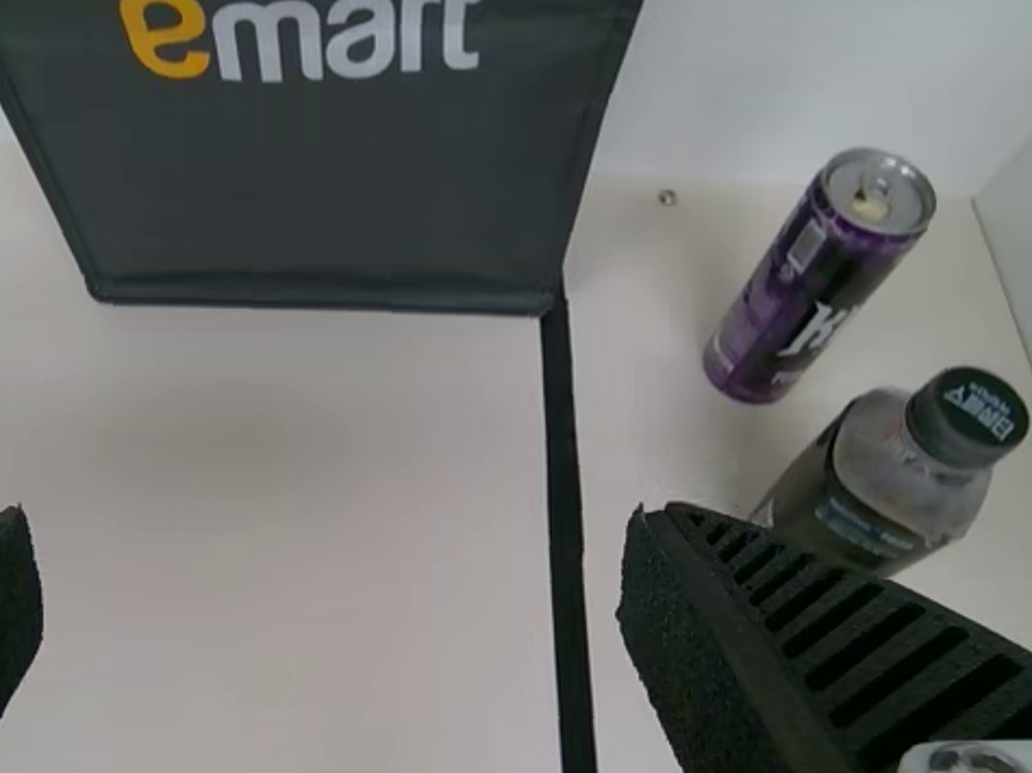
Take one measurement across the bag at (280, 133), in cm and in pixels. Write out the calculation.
Actual span ~ 28.6 cm
Opposite edges: (16, 133), (596, 133)
Span in pixels = 596 - 16 = 580 px
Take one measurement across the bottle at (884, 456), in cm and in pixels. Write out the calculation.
Actual span ~ 7.0 cm
Opposite edges: (841, 415), (966, 533)
Span in pixels = sqrt((966 - 841)**2 + (533 - 415)**2) = 172 px
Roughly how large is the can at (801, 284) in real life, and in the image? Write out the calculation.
Actual span ~ 15.7 cm
Opposite edges: (715, 385), (907, 161)
Span in pixels = sqrt((907 - 715)**2 + (385 - 161)**2) = 295 px
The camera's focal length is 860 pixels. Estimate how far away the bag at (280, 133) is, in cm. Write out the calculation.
Distance from the camera = focal length * actual span / span in pixels = 860 * 28.6 / 580 = 42.4 cm
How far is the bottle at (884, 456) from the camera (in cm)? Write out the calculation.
Distance from the camera = focal length * actual span / span in pixels = 860 * 7.0 / 172 = 35.0 cm
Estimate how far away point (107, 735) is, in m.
0.422
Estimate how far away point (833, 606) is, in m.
0.085
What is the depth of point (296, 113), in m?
0.397
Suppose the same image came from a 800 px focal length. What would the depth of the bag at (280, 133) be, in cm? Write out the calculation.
Distance from the camera = focal length * actual span / span in pixels = 800 * 28.6 / 580 = 39.4 cm
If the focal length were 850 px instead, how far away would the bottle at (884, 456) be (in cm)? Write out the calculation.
Distance from the camera = focal length * actual span / span in pixels = 850 * 7.0 / 172 = 34.6 cm
